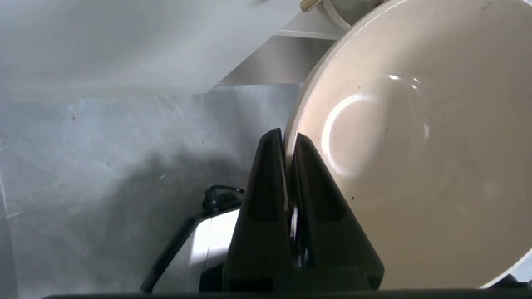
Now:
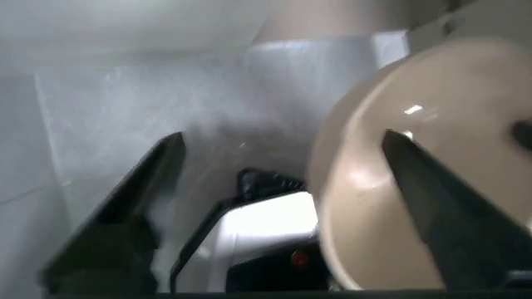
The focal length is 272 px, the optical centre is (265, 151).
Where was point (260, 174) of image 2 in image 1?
[226, 189]
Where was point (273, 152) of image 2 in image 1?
[226, 177]
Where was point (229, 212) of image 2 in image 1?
[201, 222]
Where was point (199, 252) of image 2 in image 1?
[175, 262]
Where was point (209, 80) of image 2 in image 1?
[170, 114]
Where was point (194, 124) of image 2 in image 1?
[155, 152]
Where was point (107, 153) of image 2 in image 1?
[65, 182]
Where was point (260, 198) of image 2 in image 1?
[225, 210]
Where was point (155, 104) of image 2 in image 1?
[117, 134]
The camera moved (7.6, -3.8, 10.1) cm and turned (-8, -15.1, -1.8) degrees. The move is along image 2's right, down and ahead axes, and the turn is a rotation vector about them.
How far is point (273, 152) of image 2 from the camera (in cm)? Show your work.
In image 1: (226, 177)
Lens distortion: small
Corrected for the turn = (226, 177) rotated by (8, 15.1, 1.8) degrees = (298, 139)
Parallax in x = 298 − 273 = 25 px
Pixels from centre = 298 − 265 = 33 px
Depth = (focal length × move right − pixels from centre × move ahead) / parallax = (272 × 7.6 − 33 × 10.1) / 25 = (2067.2 − 333.3) / 25 = 1733.9 / 25 = 69.4 cm
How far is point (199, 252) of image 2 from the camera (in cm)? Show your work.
In image 1: (175, 262)
Lens distortion: small
Corrected for the turn = (175, 262) rotated by (8, 15.1, 1.8) degrees = (249, 214)
Parallax in x = 249 − 199 = 50 px
Pixels from centre = 249 − 265 = -16 px
Depth = (focal length × move right − pixels from centre × move ahead) / parallax = (272 × 7.6 − (-16) × 10.1) / 50 = (2067.2 − (-161.6)) / 50 = 2228.8 / 50 = 44.6 cm
